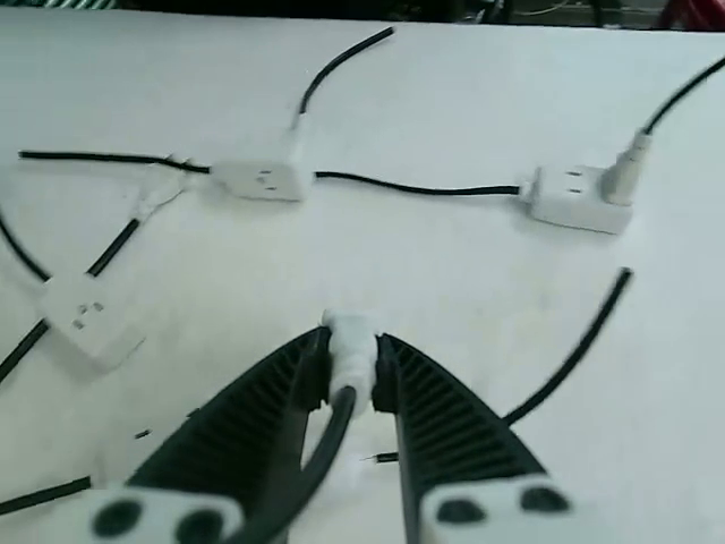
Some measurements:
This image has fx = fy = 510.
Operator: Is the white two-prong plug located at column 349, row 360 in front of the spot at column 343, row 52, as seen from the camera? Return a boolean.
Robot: True
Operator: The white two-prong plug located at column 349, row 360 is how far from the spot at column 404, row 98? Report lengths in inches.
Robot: About 10.0 in.
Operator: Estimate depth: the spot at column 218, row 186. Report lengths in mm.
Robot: I'd say 307 mm.
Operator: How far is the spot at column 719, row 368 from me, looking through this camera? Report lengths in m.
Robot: Somewhere near 0.228 m.
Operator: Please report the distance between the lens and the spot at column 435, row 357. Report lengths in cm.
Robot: Roughly 24.0 cm from the viewpoint.
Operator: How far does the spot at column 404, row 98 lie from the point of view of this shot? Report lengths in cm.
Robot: Around 33.6 cm.
